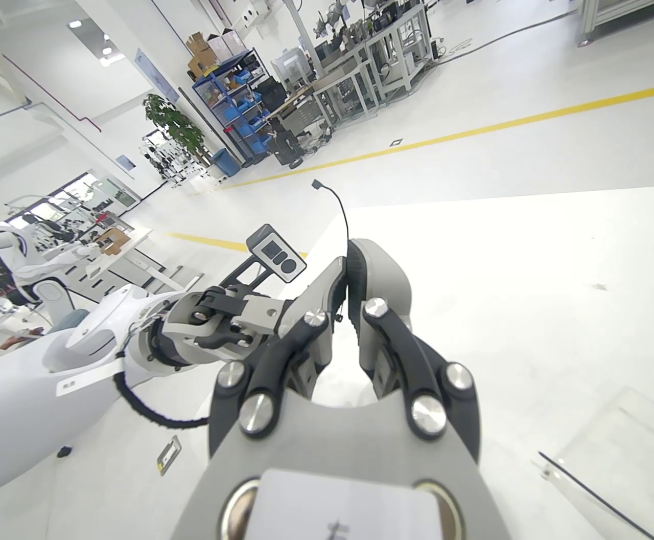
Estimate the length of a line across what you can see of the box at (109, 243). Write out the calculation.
Physical size ~ 24.0 cm
Endpoints: (101, 251), (123, 233)
Apparent size = sqrt((123 - 101)**2 + (251 - 233)**2) = 28 px
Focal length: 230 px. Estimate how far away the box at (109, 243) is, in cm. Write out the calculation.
Depth = focal length * physical size / apparent size = 230 * 24.0 / 28 = 197.1 cm
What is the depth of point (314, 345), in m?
0.08
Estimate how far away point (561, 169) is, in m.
1.32
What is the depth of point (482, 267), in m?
0.36
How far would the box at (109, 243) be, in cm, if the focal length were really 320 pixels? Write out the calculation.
Depth = focal length * physical size / apparent size = 320 * 24.0 / 28 = 274.3 cm
